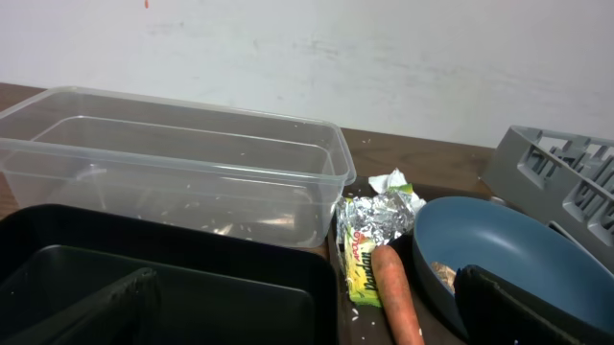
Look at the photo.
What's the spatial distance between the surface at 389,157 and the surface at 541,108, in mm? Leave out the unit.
377
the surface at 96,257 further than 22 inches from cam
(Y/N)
N
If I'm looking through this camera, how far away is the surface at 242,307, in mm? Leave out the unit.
262
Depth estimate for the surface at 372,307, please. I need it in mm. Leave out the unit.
284
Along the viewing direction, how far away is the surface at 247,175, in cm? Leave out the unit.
27.0
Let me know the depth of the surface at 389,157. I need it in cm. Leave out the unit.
56.3
